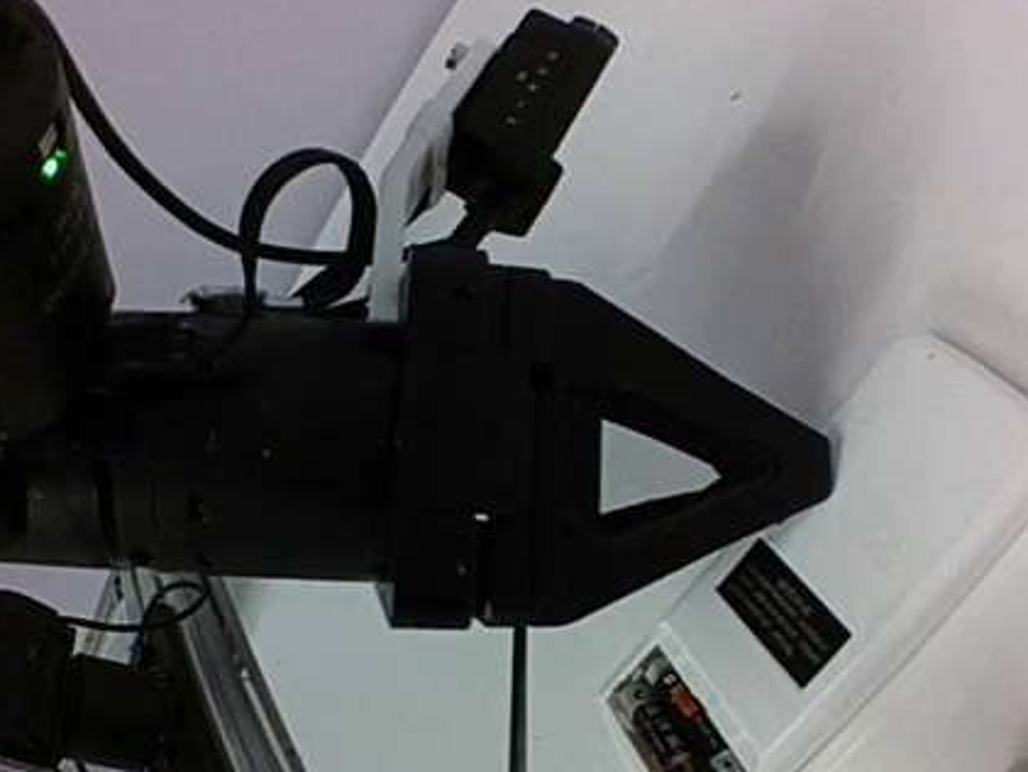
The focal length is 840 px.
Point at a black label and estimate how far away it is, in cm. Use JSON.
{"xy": [775, 607], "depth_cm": 19.1}
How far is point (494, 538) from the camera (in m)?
0.141
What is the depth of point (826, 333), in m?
0.222
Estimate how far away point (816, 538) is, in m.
0.190
